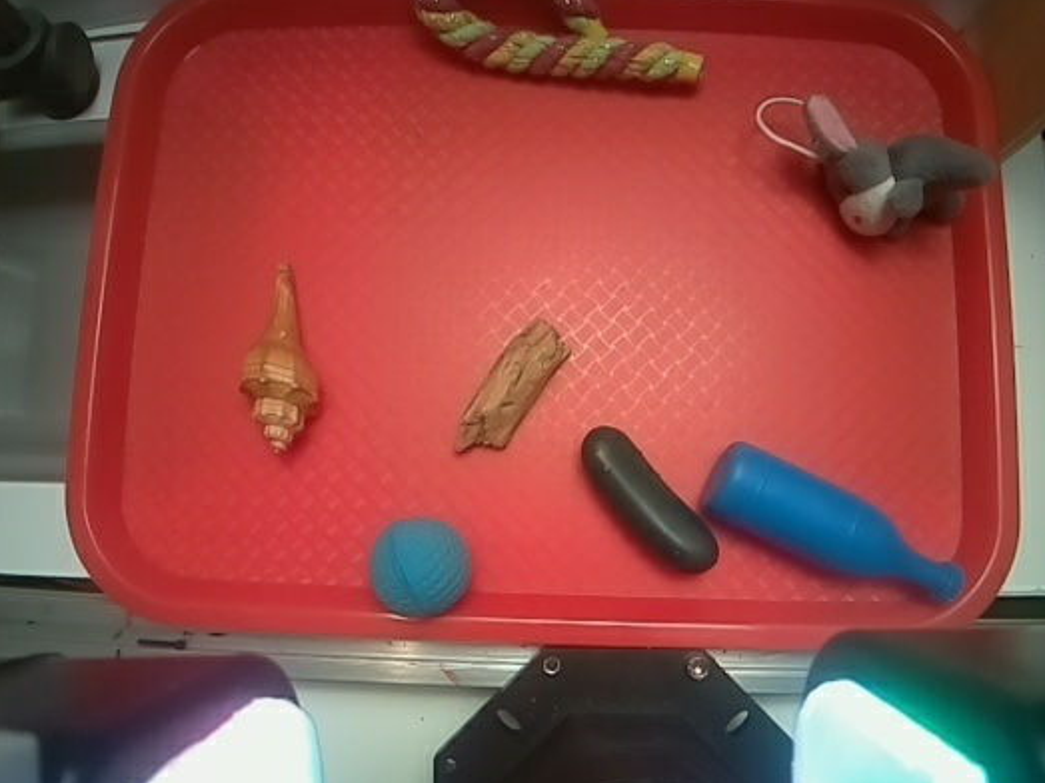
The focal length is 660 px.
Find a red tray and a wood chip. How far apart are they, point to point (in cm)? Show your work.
Red tray: at (146, 202), depth ≈ 31.7 cm
Wood chip: at (512, 386), depth ≈ 29.7 cm
Difference across the image ≈ 20.6 cm
Depth difference = 31.7 − 29.7 = 2.0 cm
Straight-line distance = √(difference across the image² + depth difference²) = √(20.6² + 2.0²) = 20.7 cm
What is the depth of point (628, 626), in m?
0.280
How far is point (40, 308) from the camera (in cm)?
32.3
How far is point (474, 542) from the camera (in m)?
0.301
